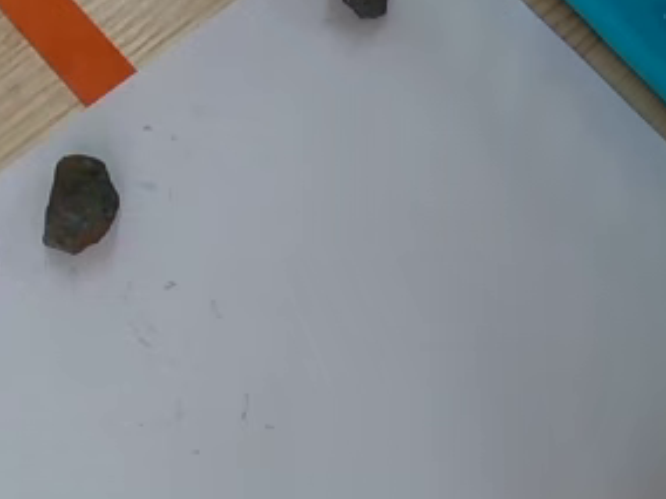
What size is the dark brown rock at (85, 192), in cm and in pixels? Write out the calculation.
Physical size ≈ 2.8 cm
Edges: (72, 253), (94, 157)
Apparent size = √((94 − 72)² + (253 − 157)²) = 98 px
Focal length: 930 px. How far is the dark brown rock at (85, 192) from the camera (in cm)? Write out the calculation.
Distance from the camera = focal length × physical size ÷ apparent size = 930 × 2.8 ÷ 98 = 26.6 cm
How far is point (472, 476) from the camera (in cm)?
26.3
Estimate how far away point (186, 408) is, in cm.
25.9
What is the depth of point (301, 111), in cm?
29.1
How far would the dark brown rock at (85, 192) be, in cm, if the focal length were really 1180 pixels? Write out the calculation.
Distance from the camera = focal length × physical size ÷ apparent size = 1180 × 2.8 ÷ 98 = 33.7 cm
